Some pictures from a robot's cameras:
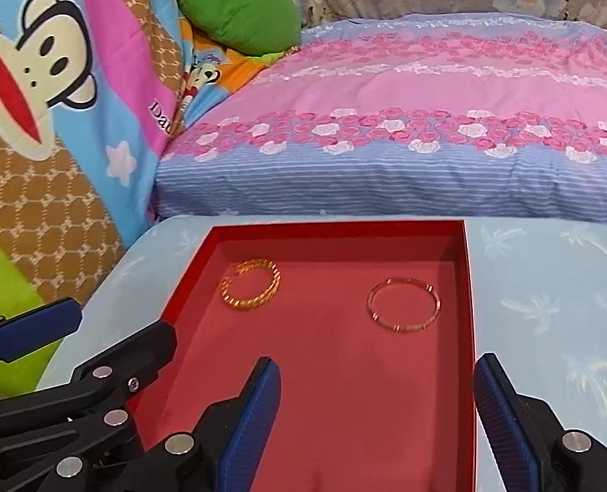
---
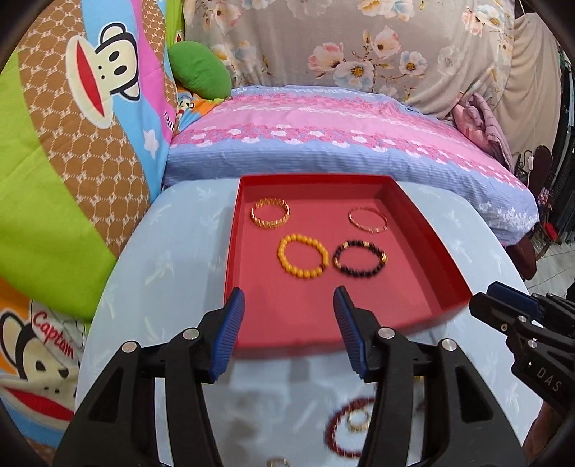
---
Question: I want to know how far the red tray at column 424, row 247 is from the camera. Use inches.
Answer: The red tray at column 424, row 247 sits about 9.8 inches away.

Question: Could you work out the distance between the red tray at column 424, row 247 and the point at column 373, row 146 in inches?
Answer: ~12.1 inches

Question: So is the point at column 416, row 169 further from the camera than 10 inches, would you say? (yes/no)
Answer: Yes

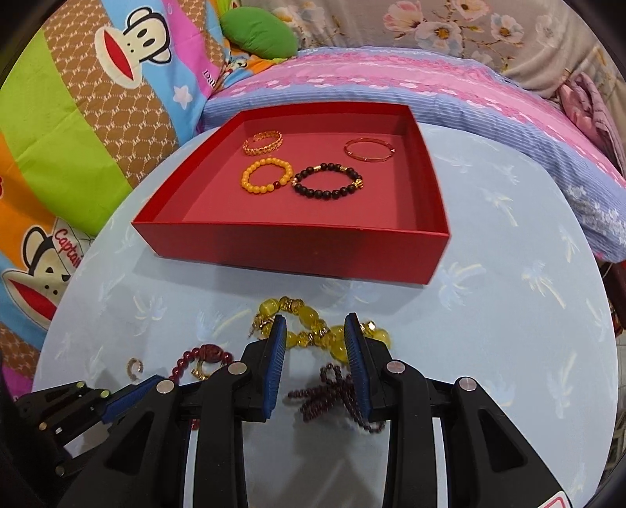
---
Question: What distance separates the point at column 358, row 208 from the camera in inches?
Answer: It's about 8.1 inches away.

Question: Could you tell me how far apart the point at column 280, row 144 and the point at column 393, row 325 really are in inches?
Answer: I'd say 10.6 inches.

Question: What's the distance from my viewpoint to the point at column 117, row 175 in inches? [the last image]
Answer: Its depth is about 11.2 inches.

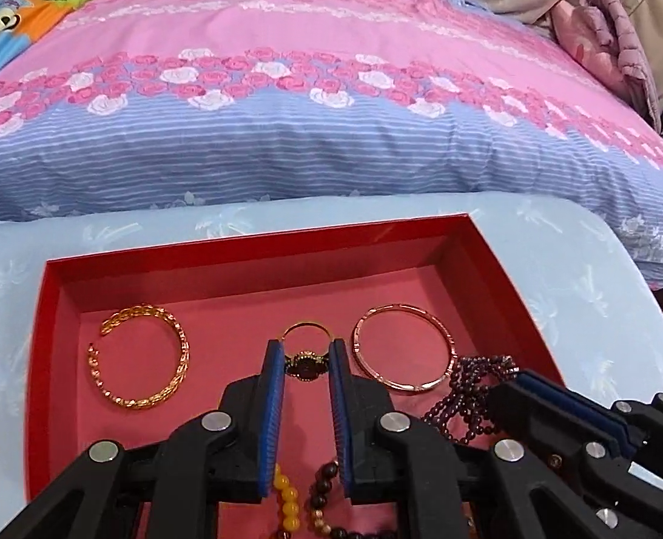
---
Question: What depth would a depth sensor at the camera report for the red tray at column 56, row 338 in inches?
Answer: About 5.7 inches from the camera.

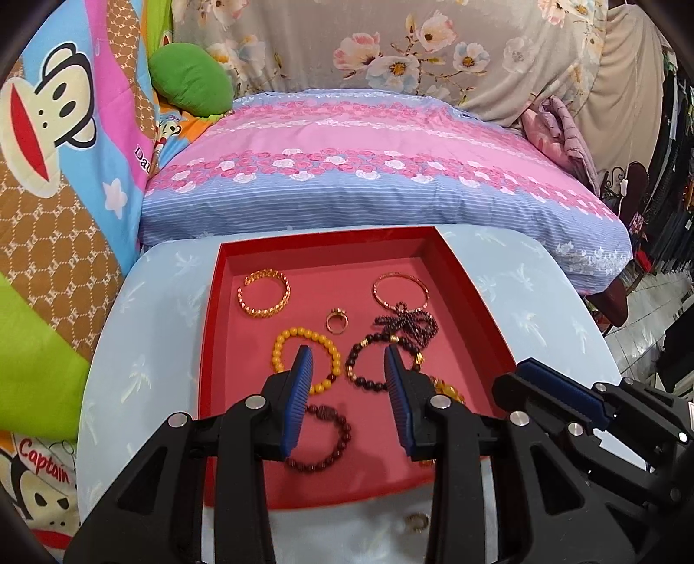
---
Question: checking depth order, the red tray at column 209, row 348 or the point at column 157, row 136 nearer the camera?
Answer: The red tray at column 209, row 348, I think.

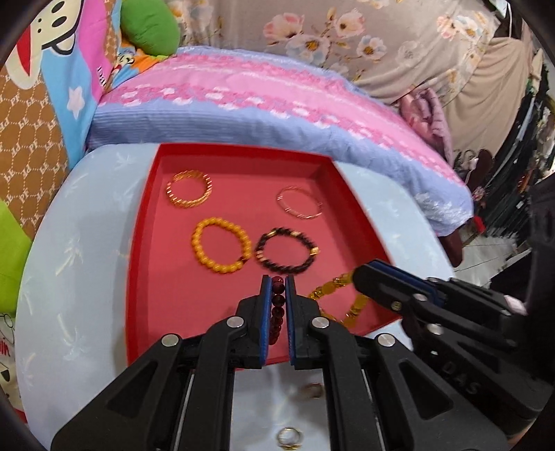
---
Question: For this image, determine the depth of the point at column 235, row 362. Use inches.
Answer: Estimated at 2.5 inches.

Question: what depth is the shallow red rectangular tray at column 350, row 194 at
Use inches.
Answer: That's 10.2 inches.

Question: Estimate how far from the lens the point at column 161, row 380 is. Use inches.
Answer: The point at column 161, row 380 sits about 1.7 inches away.

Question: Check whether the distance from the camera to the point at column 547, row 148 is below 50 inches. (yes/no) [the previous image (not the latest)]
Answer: Yes

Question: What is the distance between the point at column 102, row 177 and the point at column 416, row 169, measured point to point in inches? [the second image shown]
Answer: Somewhere around 23.3 inches.

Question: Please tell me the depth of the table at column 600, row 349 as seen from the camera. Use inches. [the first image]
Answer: Roughly 9.3 inches.

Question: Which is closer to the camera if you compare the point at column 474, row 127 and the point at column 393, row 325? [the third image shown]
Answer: The point at column 393, row 325 is closest.

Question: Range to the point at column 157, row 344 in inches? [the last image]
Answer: About 2.4 inches.

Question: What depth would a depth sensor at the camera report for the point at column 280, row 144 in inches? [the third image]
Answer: Around 11.7 inches.

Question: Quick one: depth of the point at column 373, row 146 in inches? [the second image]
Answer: It's about 18.2 inches away.

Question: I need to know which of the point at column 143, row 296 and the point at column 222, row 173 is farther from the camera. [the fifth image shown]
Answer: The point at column 222, row 173 is farther.

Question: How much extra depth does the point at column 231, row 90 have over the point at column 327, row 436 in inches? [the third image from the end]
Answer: I'd say 4.5 inches.

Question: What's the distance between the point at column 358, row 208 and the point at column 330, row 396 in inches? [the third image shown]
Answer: Estimated: 6.0 inches.

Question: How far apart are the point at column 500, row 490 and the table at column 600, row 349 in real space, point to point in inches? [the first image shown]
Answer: About 5.4 inches.

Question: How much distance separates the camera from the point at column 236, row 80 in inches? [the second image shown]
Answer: That's 35.5 inches.

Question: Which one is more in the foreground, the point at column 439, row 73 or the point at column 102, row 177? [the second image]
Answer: The point at column 102, row 177 is nearer the lens.

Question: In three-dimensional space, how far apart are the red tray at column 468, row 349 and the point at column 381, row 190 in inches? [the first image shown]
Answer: About 9.9 inches.

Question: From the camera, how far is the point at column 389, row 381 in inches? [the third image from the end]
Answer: Approximately 7.6 inches.

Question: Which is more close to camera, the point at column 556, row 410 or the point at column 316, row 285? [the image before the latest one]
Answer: I'd say the point at column 556, row 410.

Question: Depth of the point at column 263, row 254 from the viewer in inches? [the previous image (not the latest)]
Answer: Looks like 10.8 inches.

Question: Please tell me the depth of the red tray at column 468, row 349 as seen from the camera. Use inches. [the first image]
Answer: Estimated at 9.3 inches.

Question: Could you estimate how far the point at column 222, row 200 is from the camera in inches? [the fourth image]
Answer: About 11.7 inches from the camera.

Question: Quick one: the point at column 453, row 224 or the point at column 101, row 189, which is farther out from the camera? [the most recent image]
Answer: That's the point at column 453, row 224.

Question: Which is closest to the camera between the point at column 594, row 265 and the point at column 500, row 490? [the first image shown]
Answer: Looks like the point at column 500, row 490.

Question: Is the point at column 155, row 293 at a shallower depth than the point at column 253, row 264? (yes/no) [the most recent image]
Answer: Yes

